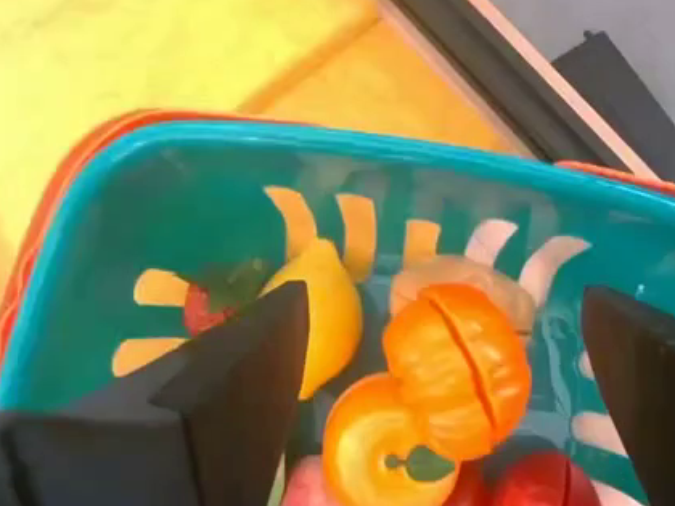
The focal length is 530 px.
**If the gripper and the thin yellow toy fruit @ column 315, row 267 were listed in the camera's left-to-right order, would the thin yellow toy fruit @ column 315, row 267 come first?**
Yes

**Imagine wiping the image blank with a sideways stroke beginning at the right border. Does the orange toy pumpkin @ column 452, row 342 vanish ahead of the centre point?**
Yes

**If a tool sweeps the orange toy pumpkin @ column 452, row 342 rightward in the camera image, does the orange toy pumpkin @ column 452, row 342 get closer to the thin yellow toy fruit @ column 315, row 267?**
No

